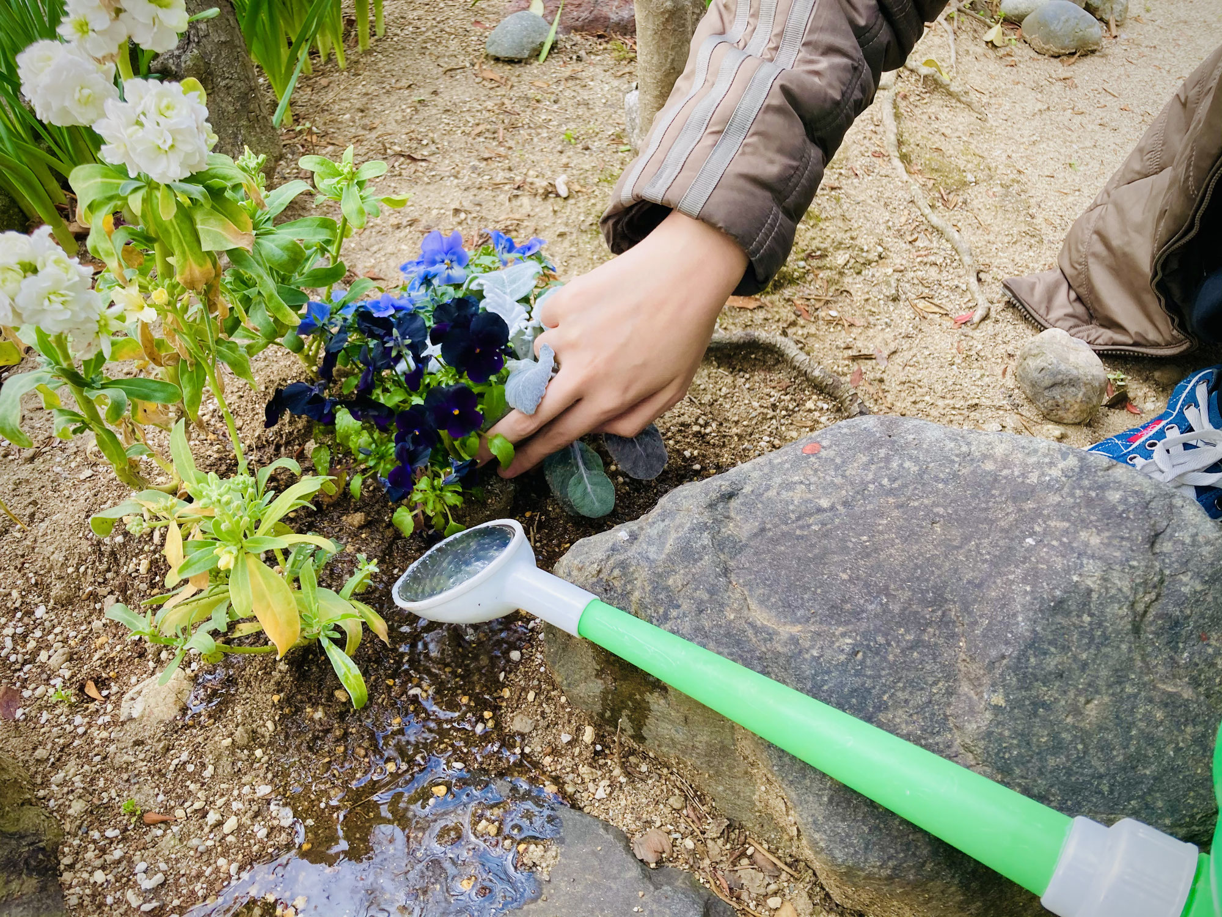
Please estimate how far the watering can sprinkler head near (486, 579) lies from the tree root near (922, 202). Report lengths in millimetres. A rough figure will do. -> ~511 mm
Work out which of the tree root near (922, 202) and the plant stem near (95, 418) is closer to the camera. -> The plant stem
